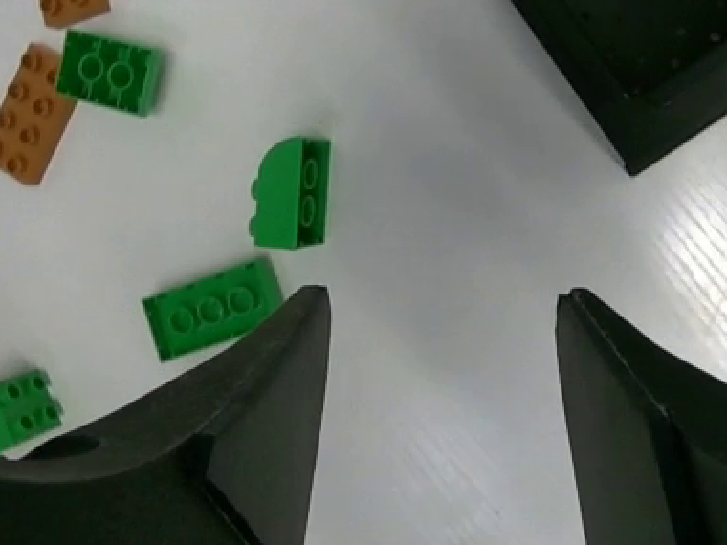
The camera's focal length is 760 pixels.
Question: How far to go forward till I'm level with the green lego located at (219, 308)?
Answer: In the gripper's forward direction, the gap from the tips to the green lego located at (219, 308) measures 10.5cm.

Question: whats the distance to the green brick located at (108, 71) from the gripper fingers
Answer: Right now, the green brick located at (108, 71) is 26.0cm from the gripper tips.

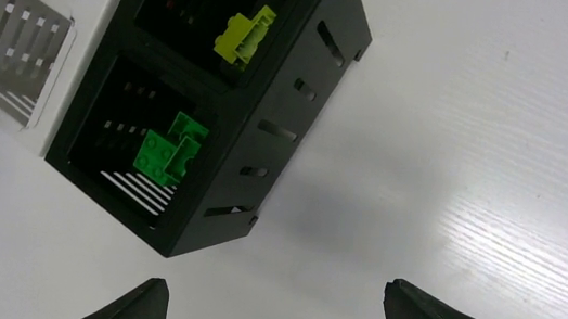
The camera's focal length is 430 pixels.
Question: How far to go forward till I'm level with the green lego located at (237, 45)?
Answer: In the gripper's forward direction, the gap from the tips to the green lego located at (237, 45) measures 20.9cm.

